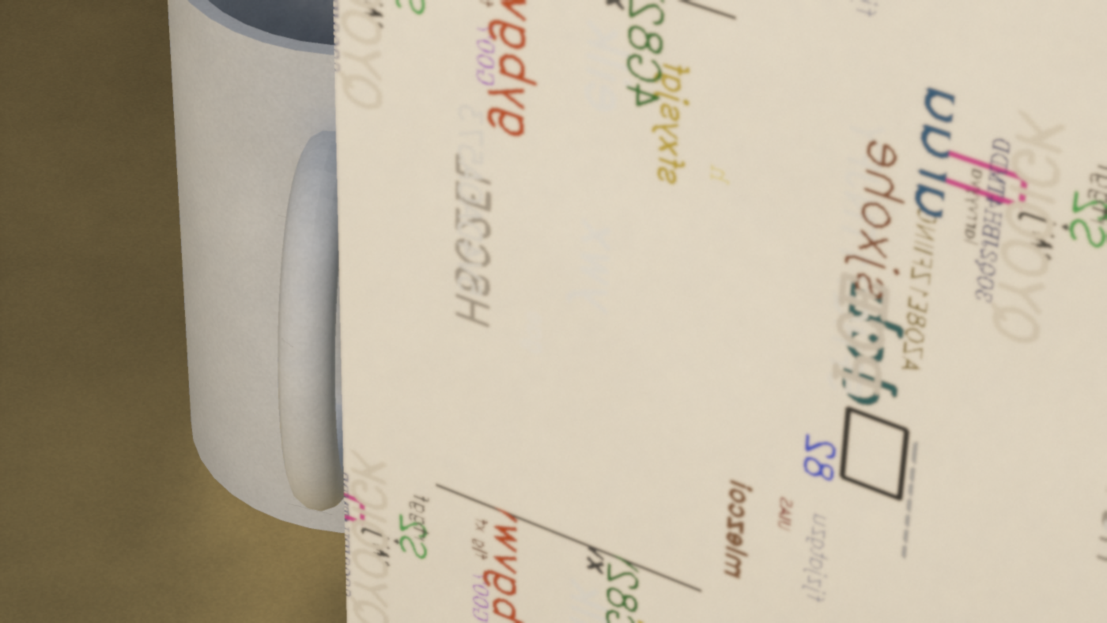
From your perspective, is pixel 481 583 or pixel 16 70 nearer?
pixel 481 583

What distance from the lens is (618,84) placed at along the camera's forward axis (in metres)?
0.405

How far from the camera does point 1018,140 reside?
0.380 m

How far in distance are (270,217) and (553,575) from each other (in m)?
0.221

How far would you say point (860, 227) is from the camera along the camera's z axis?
1.306ft

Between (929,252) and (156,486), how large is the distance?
1.132 ft

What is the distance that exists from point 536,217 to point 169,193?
0.378 meters

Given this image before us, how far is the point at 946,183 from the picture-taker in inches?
15.29

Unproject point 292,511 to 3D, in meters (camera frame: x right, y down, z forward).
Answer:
(-0.050, 0.039, 0.707)

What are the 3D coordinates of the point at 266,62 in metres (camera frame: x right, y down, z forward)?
(-0.050, -0.044, 0.643)

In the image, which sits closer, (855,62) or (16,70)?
(855,62)

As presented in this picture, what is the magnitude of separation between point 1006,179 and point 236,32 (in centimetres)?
28.1

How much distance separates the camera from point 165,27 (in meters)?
0.841

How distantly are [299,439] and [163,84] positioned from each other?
0.197 meters

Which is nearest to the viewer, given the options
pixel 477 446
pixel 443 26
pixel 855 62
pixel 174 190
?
pixel 855 62

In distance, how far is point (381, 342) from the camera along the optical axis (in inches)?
17.63

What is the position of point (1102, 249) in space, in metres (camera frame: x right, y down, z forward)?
(0.057, -0.006, 0.382)

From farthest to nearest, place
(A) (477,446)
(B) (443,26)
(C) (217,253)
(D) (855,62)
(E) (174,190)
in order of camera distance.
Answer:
(E) (174,190) > (C) (217,253) > (A) (477,446) > (B) (443,26) > (D) (855,62)

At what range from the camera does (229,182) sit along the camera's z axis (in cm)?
66.5

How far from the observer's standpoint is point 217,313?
68.9cm

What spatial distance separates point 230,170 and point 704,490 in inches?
9.74

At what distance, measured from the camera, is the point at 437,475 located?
1.495 feet

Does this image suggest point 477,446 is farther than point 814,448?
Yes
